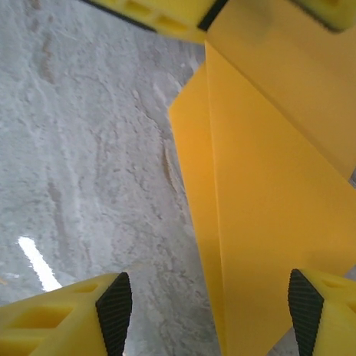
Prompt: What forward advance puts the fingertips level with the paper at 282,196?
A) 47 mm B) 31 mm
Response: A)

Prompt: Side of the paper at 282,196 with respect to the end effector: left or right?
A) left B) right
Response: B)

